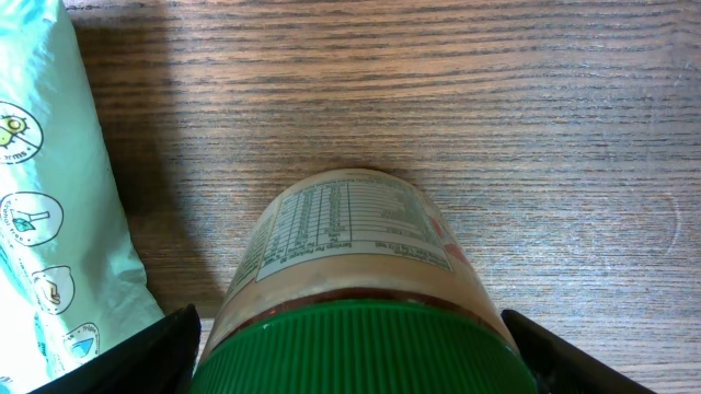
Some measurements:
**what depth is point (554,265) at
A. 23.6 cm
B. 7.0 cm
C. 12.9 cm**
C

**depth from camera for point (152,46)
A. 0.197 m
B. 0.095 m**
B

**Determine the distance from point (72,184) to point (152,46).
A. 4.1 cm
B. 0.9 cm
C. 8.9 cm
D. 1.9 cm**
A

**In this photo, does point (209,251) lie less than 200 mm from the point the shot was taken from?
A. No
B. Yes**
B

